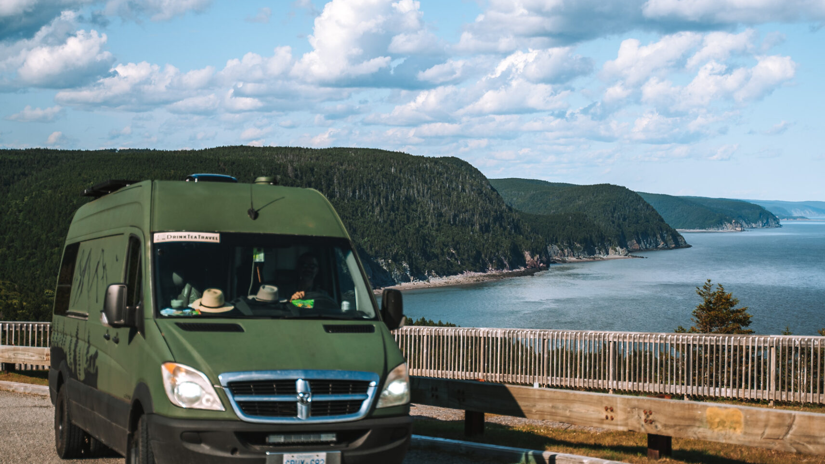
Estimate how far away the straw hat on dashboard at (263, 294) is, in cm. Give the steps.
Opposite edges: (247, 296), (278, 296)
Real size ≈ 26.2 cm
Size in the image = 278 − 247 = 31 px
Focal length ≈ 850 px
Distance from the camera = focal length × real size ÷ size in the image = 850 × 26.2 ÷ 31 = 718.4 cm
